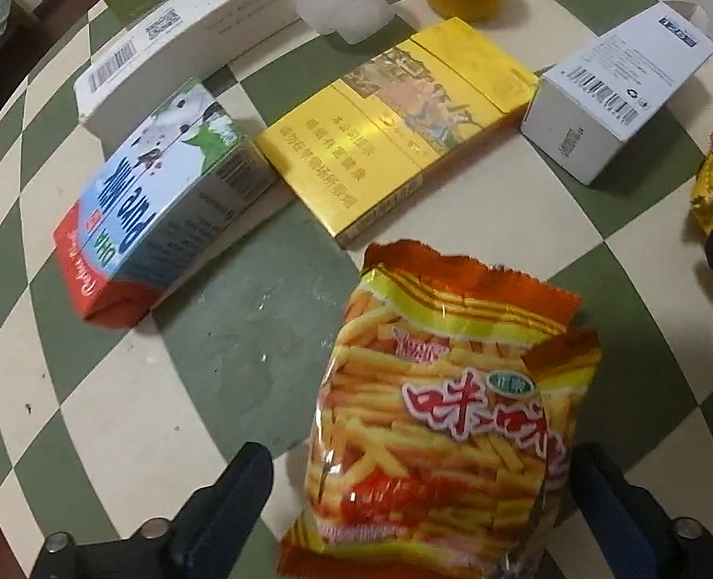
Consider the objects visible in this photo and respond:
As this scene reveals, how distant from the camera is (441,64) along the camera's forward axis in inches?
5.86

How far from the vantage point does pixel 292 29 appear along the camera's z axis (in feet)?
0.60

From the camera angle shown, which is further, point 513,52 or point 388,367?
point 513,52

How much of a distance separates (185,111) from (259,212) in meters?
0.06

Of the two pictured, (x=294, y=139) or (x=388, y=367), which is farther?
(x=294, y=139)

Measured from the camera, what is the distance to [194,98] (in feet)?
0.46

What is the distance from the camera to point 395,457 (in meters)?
0.10

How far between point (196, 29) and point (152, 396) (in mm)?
170

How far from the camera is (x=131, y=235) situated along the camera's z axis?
13.4 centimetres

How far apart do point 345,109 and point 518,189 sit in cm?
7.7

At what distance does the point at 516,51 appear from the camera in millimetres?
158

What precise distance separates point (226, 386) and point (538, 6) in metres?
0.25

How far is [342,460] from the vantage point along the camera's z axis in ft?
0.34

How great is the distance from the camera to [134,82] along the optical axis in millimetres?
152

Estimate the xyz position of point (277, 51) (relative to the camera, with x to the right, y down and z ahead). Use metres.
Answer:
(-0.046, -0.126, 0.180)

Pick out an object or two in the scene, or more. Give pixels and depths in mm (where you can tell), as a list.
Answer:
- milk carton (158, 200): 133 mm
- yellow box (397, 116): 146 mm
- clear plastic cup (346, 2)
- green-and-cream checked table (223, 336): 153 mm

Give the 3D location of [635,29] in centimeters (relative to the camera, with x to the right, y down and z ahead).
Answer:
(10.8, -11.6, 10.8)
